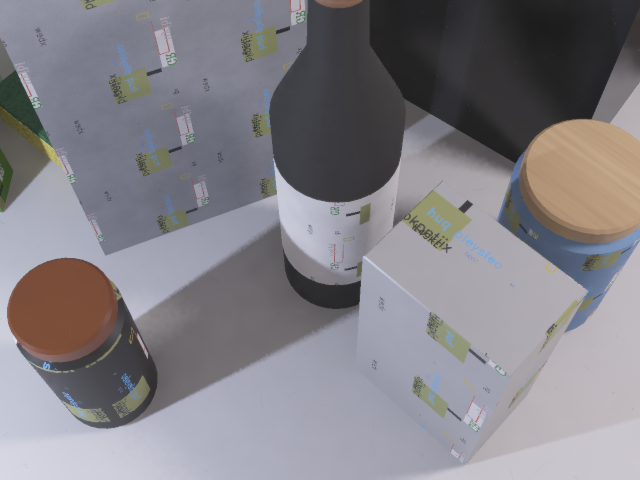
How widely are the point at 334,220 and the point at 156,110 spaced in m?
0.129

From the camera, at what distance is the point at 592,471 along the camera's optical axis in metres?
0.594

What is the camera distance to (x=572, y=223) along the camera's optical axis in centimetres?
51.2

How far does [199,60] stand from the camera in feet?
1.746

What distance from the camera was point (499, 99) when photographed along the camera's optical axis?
660 millimetres

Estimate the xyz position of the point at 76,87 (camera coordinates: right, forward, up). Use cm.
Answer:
(-13.7, 51.1, 8.6)

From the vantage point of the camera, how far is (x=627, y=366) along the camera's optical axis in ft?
2.058

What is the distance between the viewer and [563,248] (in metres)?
0.527

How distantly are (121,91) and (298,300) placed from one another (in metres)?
0.207

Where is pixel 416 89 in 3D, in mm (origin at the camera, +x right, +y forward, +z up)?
(76, 717, 119)

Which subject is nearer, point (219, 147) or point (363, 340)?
point (363, 340)

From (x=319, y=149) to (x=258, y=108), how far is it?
0.415 ft

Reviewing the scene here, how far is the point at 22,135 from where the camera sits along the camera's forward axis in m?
0.719

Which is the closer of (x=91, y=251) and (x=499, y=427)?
(x=499, y=427)

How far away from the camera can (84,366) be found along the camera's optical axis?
507mm

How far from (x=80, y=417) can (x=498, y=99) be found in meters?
0.366

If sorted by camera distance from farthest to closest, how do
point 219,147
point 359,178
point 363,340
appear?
1. point 219,147
2. point 363,340
3. point 359,178

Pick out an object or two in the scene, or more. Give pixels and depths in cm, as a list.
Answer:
- jar [83,342]: 49.3 cm
